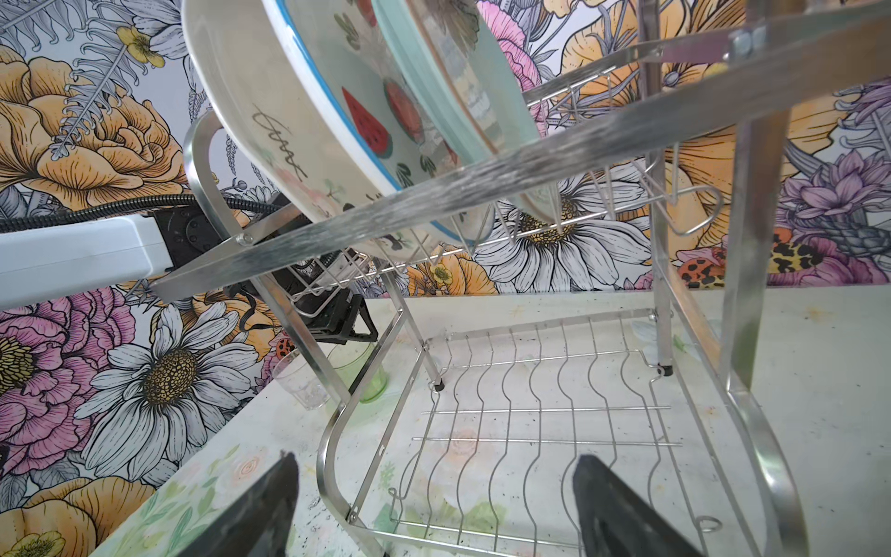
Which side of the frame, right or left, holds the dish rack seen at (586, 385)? right
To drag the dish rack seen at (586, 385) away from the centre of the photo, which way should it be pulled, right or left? right
